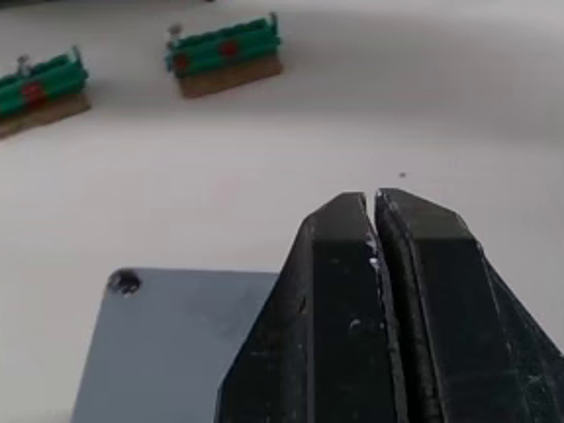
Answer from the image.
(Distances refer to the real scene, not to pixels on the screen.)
Operator: distance from pixel <561, 367> to pixel <298, 94>?
Robot: 25.4 cm
Operator: Let me check the distance from pixel <65, 245> to pixel <98, 67>.
Robot: 9.6 cm
Operator: please estimate depth for pixel <98, 67>
Robot: 33.0 cm
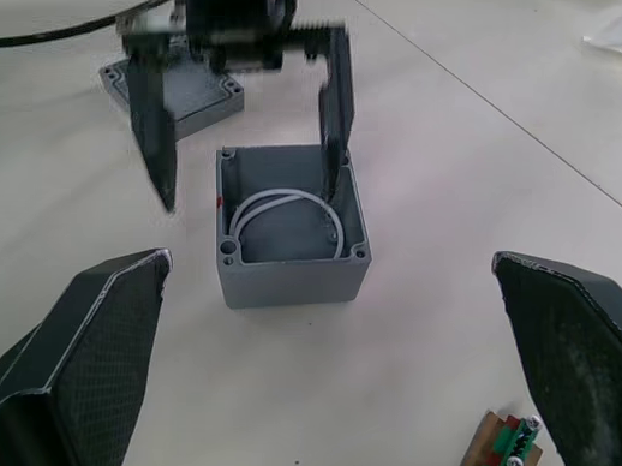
Operator: distance from pixel <568, 417> to pixel <368, 454>?
Robot: 13.7 cm
Operator: Let me check the distance from pixel <196, 87> to pixel <524, 269>.
Robot: 27.6 cm
Operator: please estimate depth for pixel <144, 79>
Robot: 19.9 cm
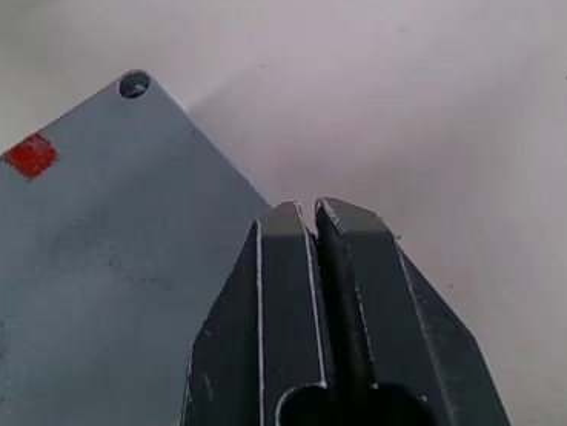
Operator: distance from pixel <515, 103> to pixel <563, 76>?
Robot: 1.8 cm
Operator: Let me check the distance from pixel <42, 123> to pixel <338, 309>.
Robot: 15.7 cm
Operator: please estimate depth for pixel <42, 123>
Robot: 19.7 cm
